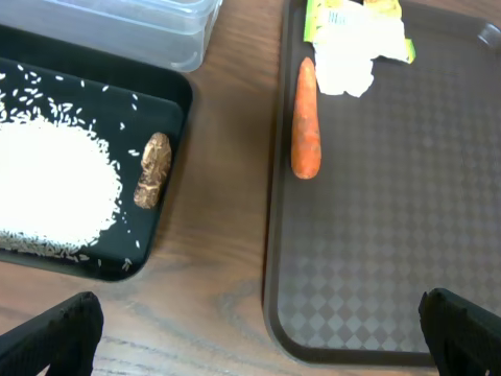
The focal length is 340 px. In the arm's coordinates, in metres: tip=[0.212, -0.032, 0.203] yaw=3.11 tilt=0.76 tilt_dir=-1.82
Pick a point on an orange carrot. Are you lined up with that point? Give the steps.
Orange carrot: at (305, 118)
Spot straight below the gripper: (212, 293)
Gap right in the image ≈ 0.080 m
Gap up in the image ≈ 0.165 m
Image right, in the arm's axes = (cos(yaw), sin(yaw)) = (cos(3.11), sin(3.11)) = (-1.000, 0.032)
Image up, in the arm's axes = (-sin(yaw), cos(yaw)) = (-0.032, -1.000)
Move = gap right * image right + gap up * image up = 0.080 * (-1.000, 0.032) + 0.165 * (-0.032, -1.000) = (-0.085, -0.162) m
Target = tip + move = (0.212, -0.032) + (-0.085, -0.162) = (0.127, -0.194) m
Length of the move = sqrt((-0.085)^2 + (-0.162)^2) = 0.183 m
Lined up (within 0.02 m)? 0.183 >= 0.02, so no
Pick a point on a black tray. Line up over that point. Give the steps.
Black tray: at (413, 218)
Spot straight below the gripper: (212, 293)
Gap right in the image ≈ 0.204 m
Gap up in the image ≈ 0.075 m
Image right, in the arm's axes = (cos(yaw), sin(yaw)) = (cos(3.11), sin(3.11)) = (-1.000, 0.032)
Image up, in the arm's axes = (-sin(yaw), cos(yaw)) = (-0.032, -1.000)
Move = gap right * image right + gap up * image up = 0.204 * (-1.000, 0.032) + 0.075 * (-0.032, -1.000) = (-0.206, -0.068) m
Target = tip + move = (0.212, -0.032) + (-0.206, -0.068) = (0.006, -0.100) m
Length of the move = sqrt((-0.206)^2 + (-0.068)^2) = 0.217 m
Already lined up (within 0.02 m)? 0.217 >= 0.02, so no
